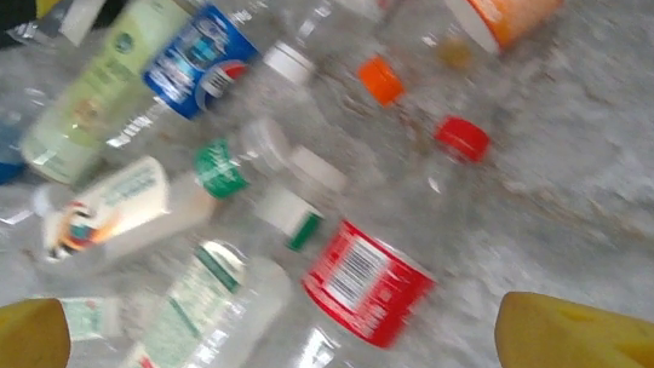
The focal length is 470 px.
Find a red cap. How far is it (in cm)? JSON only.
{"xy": [458, 133], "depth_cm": 25.8}
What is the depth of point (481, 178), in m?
0.282
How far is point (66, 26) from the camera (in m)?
0.383
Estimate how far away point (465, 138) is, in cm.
25.7
